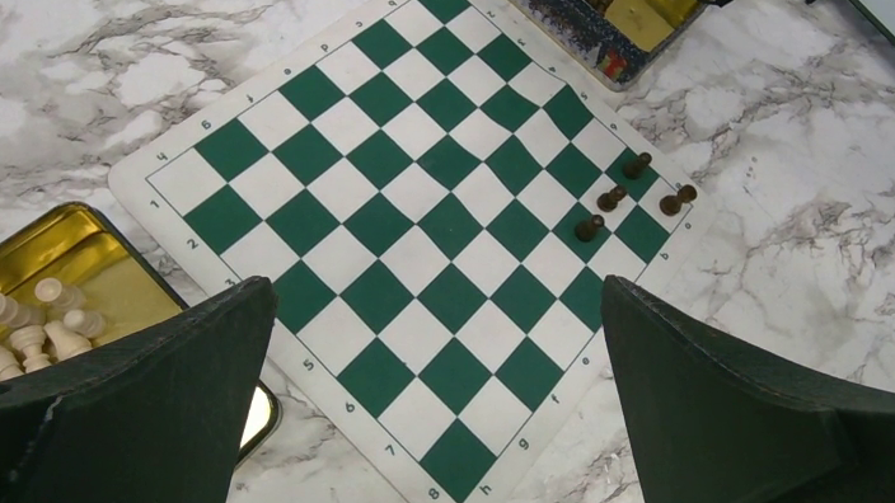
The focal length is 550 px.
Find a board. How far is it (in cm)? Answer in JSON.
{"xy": [388, 177], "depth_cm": 40.7}
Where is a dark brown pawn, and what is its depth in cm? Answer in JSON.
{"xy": [590, 225], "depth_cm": 41.5}
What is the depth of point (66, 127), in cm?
36.9
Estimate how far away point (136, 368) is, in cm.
8.5
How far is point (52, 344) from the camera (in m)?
0.312
